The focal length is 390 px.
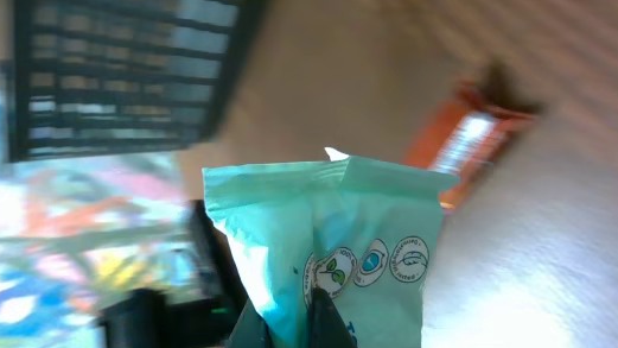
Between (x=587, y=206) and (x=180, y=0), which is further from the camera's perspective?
(x=180, y=0)

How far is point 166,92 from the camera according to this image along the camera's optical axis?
1.635ft

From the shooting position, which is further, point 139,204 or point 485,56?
point 139,204

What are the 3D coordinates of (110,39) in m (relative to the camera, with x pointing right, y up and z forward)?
(-0.221, 0.150, 0.416)

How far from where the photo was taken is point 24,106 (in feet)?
1.344

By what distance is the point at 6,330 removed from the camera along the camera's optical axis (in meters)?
1.195

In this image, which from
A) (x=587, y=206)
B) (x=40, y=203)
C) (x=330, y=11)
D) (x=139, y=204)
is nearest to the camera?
(x=587, y=206)

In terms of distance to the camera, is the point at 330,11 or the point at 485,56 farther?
the point at 330,11

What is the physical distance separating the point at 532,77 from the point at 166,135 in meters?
0.457

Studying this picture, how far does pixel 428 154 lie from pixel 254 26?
32.2 centimetres

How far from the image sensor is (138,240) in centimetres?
120.0

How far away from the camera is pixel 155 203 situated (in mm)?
1129

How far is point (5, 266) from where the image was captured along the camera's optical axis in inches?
40.47

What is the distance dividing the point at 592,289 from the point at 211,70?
17.82 inches

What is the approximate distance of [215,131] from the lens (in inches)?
23.15

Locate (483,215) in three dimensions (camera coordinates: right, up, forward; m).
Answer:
(0.113, -0.027, 0.257)

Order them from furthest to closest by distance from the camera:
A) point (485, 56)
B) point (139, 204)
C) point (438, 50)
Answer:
point (139, 204)
point (438, 50)
point (485, 56)

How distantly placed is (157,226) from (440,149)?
1.112 metres

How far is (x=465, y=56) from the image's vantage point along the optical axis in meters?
0.271

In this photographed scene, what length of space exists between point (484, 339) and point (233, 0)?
42.4 centimetres

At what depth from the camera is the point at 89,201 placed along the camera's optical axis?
101.6 centimetres

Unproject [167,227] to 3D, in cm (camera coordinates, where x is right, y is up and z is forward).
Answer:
(-46.0, -17.4, 121.9)

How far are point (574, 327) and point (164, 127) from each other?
1.628ft
